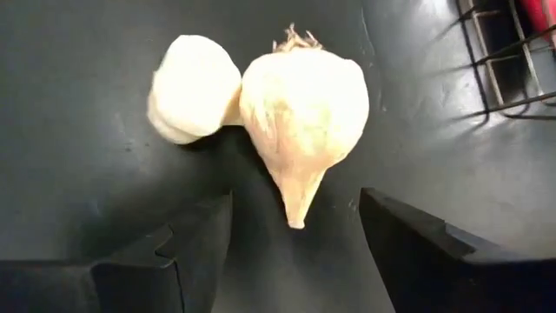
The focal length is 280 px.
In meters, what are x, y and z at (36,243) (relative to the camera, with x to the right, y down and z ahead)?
(-0.084, 0.031, 0.098)

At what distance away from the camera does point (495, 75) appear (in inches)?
5.91

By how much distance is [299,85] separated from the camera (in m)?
0.08

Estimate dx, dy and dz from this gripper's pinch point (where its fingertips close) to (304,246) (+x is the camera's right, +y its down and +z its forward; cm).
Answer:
(0.1, 2.0, 1.0)

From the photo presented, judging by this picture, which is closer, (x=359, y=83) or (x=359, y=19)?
(x=359, y=83)

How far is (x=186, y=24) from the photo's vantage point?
0.383 ft

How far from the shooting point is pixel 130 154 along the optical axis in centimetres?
10.7

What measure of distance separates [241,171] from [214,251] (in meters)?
0.04

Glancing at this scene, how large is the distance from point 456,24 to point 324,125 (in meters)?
0.12

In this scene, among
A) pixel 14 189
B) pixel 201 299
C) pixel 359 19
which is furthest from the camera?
pixel 359 19

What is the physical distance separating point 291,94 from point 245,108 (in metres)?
0.02

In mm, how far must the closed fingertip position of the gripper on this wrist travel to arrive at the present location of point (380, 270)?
35

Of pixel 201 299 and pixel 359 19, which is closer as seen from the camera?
pixel 201 299

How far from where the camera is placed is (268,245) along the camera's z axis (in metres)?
0.12

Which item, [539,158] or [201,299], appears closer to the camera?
[201,299]

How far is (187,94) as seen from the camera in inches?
3.37

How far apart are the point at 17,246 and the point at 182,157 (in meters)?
0.06

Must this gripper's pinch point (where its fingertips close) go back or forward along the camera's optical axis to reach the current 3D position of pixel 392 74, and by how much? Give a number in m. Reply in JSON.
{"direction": "forward", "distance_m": 0.028}

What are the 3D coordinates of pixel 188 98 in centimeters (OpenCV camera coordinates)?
(-2.7, -1.7, 8.5)

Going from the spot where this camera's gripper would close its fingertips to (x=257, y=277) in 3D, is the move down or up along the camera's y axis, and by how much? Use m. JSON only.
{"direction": "down", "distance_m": 0.031}

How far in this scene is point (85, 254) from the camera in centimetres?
10.1

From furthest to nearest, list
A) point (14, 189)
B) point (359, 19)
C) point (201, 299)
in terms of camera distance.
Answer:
point (359, 19) > point (14, 189) > point (201, 299)

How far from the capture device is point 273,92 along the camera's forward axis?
8.4 centimetres

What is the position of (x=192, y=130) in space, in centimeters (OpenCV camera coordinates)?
(-2.6, -0.7, 8.7)

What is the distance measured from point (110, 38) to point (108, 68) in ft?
0.04

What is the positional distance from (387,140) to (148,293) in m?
0.12

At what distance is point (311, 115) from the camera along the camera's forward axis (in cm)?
8.4
